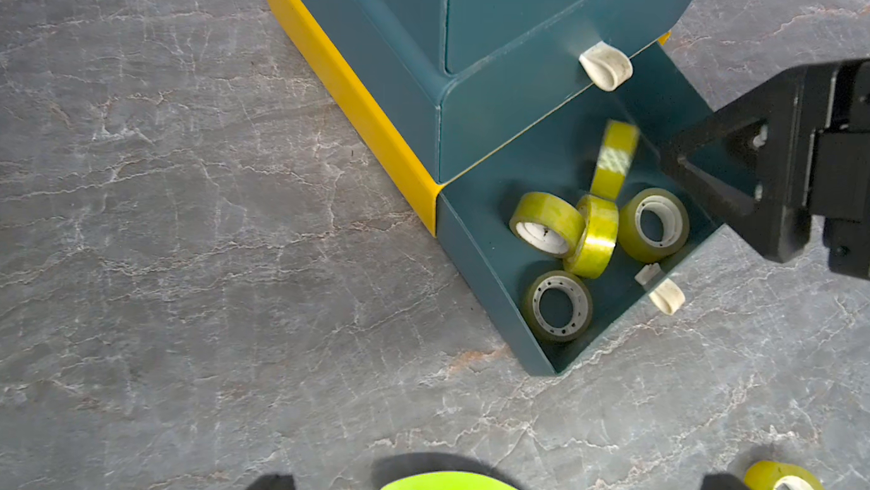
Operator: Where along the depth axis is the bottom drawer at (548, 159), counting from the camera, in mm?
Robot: Roughly 316 millimeters.
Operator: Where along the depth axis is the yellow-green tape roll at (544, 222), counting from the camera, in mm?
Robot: Roughly 258 millimeters.
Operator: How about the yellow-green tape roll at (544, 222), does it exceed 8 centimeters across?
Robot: Nope.
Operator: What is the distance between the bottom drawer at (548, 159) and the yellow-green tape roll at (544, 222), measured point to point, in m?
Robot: Just about 0.076 meters.
